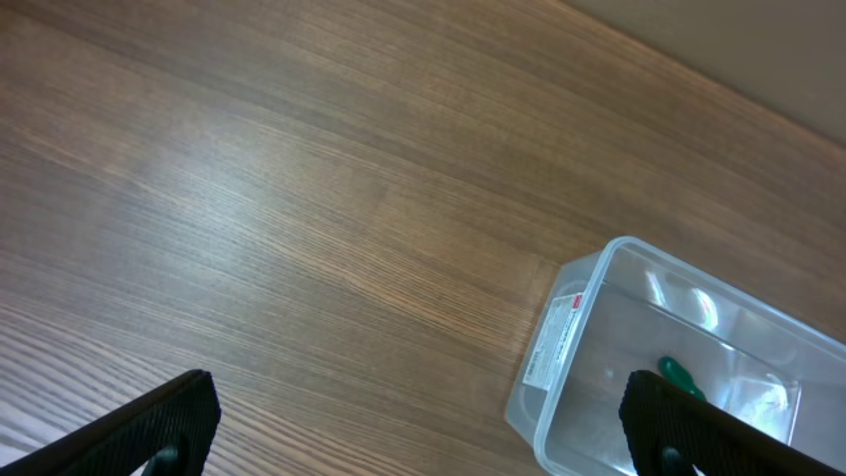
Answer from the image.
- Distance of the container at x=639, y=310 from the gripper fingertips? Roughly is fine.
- 398 millimeters
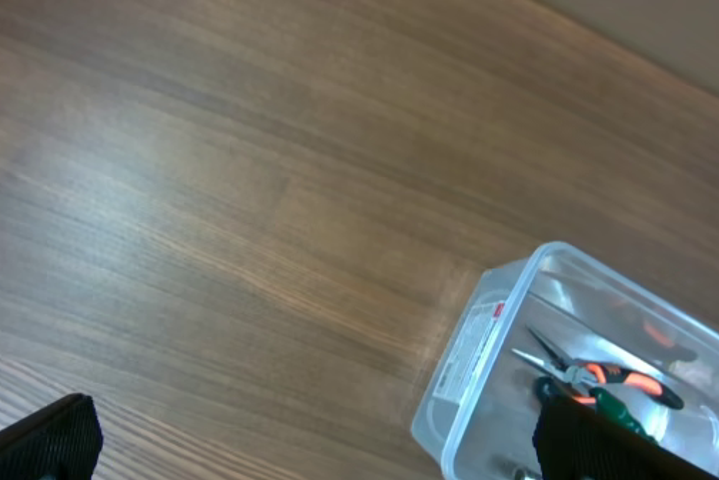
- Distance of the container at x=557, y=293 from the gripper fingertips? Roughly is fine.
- 395 millimeters
